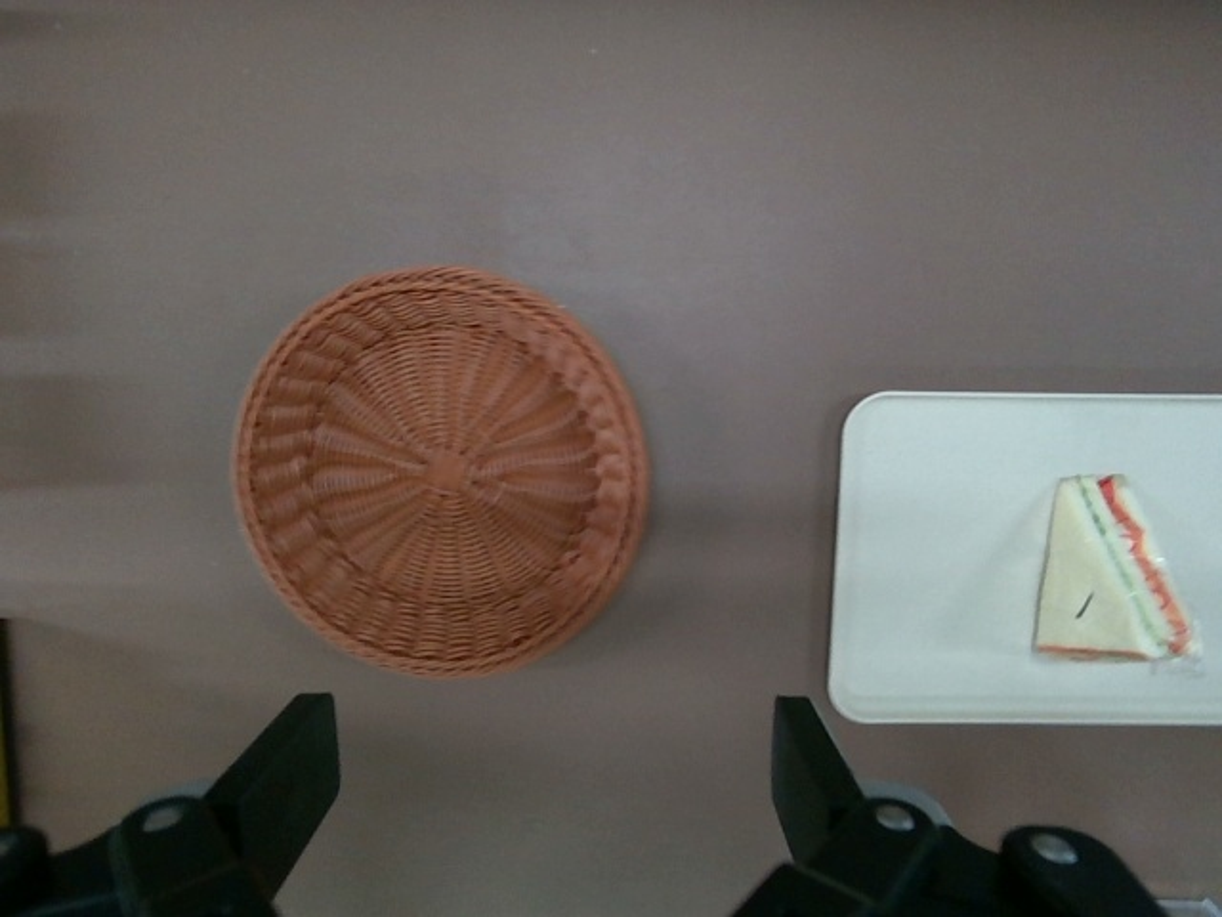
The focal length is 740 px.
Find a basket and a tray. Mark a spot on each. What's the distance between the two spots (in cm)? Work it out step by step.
Basket: pixel (443, 469), depth ≈ 56.0 cm
Tray: pixel (948, 476), depth ≈ 57.1 cm
Gap in the image plane ≈ 38.7 cm
Depth gap = 57.1 - 56.0 = 1.1 cm
Total distance = sqrt(gap in the image plane^2 + depth gap^2) = sqrt(38.7^2 + 1.1^2) = 38.7 cm
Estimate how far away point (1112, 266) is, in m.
0.55
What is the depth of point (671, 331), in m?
0.56
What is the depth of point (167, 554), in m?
0.59
